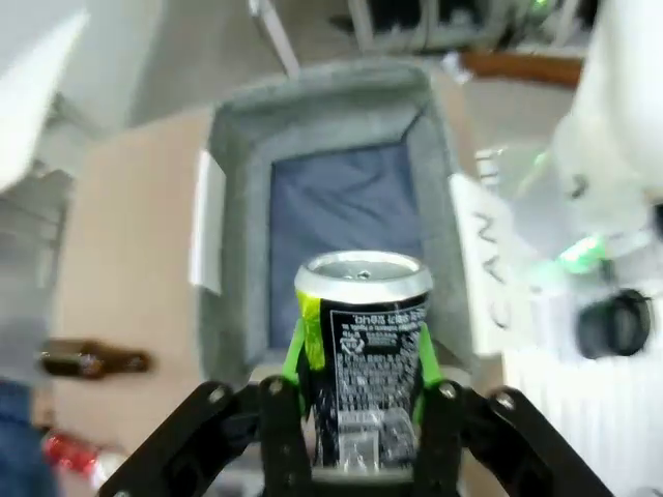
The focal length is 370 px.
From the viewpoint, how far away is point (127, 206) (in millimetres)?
393

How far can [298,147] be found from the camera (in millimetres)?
384

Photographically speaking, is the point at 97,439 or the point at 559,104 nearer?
the point at 97,439

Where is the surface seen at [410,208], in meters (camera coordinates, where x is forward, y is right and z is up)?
(0.363, 0.071, 0.058)

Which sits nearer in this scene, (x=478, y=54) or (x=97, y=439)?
(x=97, y=439)

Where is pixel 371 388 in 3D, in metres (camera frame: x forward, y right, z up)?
(0.122, 0.011, -0.041)

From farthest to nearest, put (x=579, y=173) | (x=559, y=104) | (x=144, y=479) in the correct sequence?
(x=559, y=104) → (x=579, y=173) → (x=144, y=479)

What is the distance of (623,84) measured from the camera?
19.1 cm

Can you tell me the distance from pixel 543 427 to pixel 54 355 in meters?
0.472

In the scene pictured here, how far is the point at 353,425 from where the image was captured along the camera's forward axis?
0.124m

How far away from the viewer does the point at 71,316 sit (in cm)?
35.9

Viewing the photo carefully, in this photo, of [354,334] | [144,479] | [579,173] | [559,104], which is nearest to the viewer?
[144,479]

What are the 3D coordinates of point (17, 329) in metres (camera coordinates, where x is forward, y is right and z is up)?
(1.071, -1.271, -0.246)

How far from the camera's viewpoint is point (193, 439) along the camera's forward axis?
0.295 ft

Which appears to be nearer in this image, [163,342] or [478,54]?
[163,342]

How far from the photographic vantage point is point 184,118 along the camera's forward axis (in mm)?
423

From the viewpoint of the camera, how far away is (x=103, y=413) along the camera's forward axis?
0.324 metres

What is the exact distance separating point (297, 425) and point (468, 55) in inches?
67.77

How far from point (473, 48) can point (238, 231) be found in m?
1.564

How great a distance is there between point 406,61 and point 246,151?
7.45 inches

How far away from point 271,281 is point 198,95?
1623 millimetres

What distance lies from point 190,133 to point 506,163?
121.3cm

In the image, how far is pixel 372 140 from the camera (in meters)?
0.375
